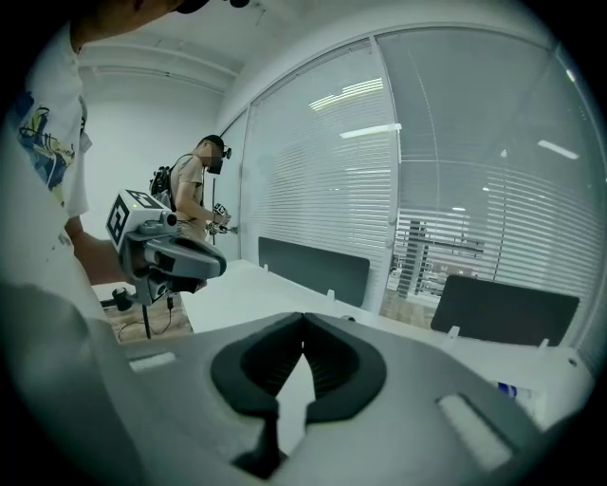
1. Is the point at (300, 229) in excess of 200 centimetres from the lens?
No.
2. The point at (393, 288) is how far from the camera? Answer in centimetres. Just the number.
53
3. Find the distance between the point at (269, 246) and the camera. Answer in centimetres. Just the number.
97
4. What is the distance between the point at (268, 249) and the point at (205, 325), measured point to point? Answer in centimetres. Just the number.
62
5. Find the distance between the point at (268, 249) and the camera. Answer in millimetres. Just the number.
981
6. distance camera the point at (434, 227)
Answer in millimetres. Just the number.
427
